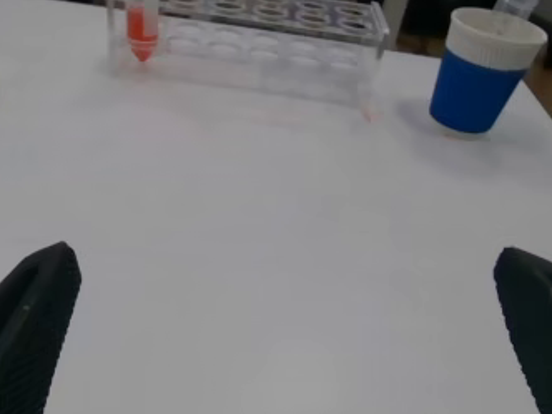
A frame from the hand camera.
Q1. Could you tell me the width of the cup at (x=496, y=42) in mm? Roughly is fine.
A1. 64

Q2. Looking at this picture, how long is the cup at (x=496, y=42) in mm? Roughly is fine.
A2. 102

